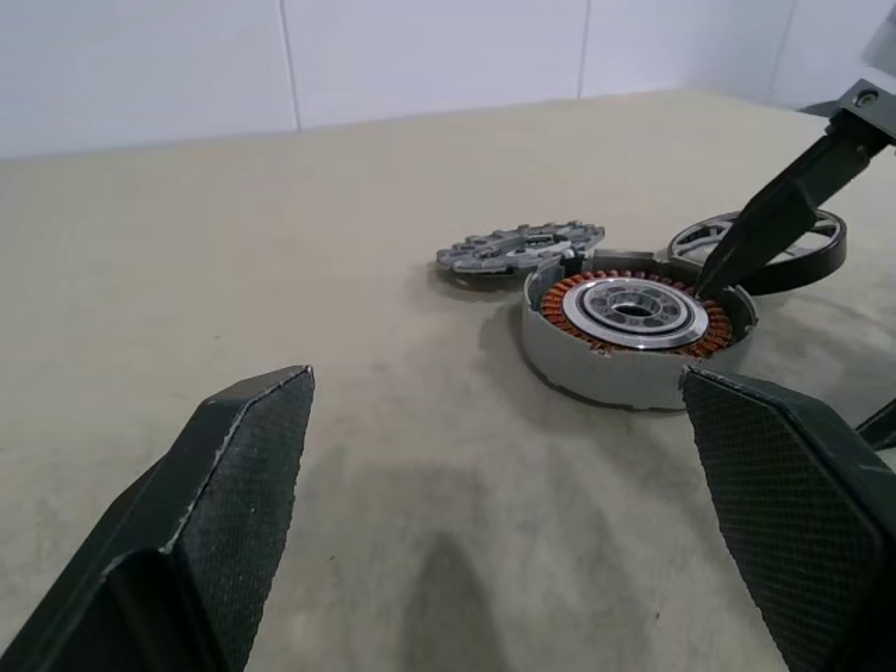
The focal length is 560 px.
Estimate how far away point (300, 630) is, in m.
0.125
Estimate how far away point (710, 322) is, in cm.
21.7
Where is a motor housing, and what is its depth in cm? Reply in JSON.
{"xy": [639, 329], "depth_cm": 20.9}
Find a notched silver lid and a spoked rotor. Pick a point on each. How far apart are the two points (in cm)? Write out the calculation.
Notched silver lid: pixel (518, 248), depth: about 27.3 cm
Spoked rotor: pixel (828, 251), depth: about 22.6 cm
Difference in the image plane: about 12.3 cm
Depth difference = 27.3 - 22.6 = 4.7 cm
Total distance = sqrt(difference in the image plane^2 + depth difference^2) = sqrt(12.3^2 + 4.7^2) = 13.2 cm
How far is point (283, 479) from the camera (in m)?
0.089
